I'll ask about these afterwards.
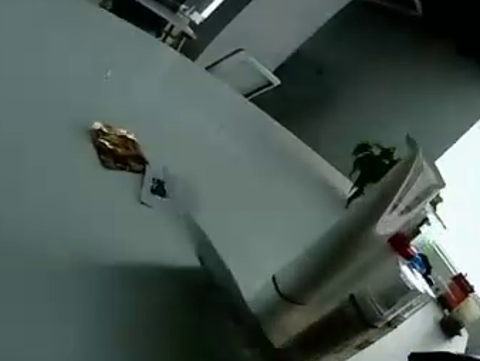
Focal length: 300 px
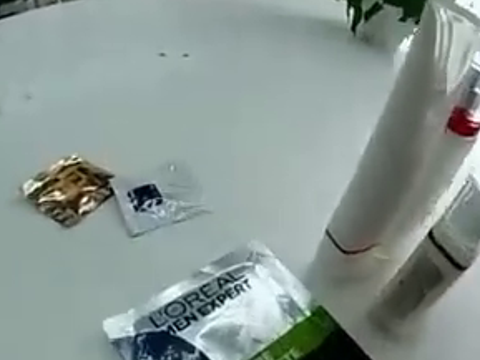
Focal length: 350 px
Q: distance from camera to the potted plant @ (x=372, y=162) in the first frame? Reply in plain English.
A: About 94.2cm.
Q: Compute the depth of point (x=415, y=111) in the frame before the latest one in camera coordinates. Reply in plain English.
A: I'd say 240.3cm.
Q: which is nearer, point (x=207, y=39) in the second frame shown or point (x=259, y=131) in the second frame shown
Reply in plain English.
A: point (x=259, y=131) in the second frame shown
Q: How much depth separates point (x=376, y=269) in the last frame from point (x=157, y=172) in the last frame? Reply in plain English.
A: My estimate is 4.3cm.
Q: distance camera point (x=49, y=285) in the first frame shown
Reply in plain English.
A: I'd say 13.5cm.
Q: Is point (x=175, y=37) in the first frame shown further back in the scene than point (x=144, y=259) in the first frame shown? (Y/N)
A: Y
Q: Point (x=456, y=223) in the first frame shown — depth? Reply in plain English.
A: It's about 191.7cm away.
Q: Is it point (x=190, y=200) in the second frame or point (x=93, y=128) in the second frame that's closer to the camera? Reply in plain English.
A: Pretty sure it's point (x=190, y=200) in the second frame.
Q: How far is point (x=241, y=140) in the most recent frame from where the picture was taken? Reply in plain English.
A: I'd estimate 34.1cm.
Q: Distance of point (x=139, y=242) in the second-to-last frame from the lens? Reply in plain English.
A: That's 21.3cm.
